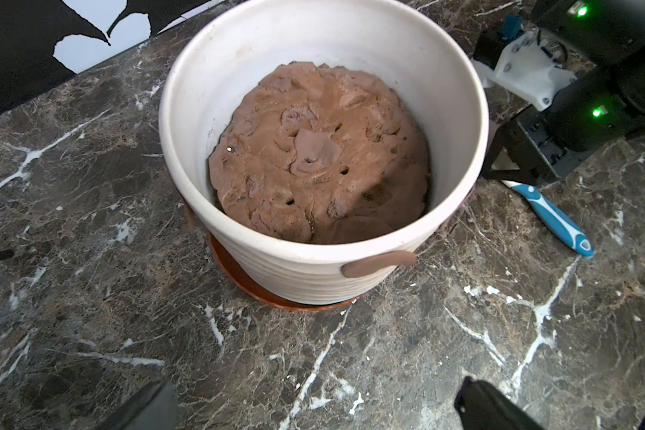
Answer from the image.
<question>What forward advance puts the fingertips level with the blue-and-white handle, in cm? Round it. Reply in plain English.</question>
<answer>Moving straight along its axis, the tool tip reaches the level of the blue-and-white handle after 24 cm.</answer>
<question>What's the sideways correction so the jaws line up with the blue-and-white handle, in cm? Round it. Reply in plain English.</question>
<answer>Taken left-right from the claw, the blue-and-white handle is located 26 cm right.</answer>
<question>how far is the hand from the cream ceramic pot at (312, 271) at the finger tips
Give it in cm. Round it. Reply in plain English.</question>
<answer>The cream ceramic pot is located 7 cm from the end effector's fingertips.</answer>
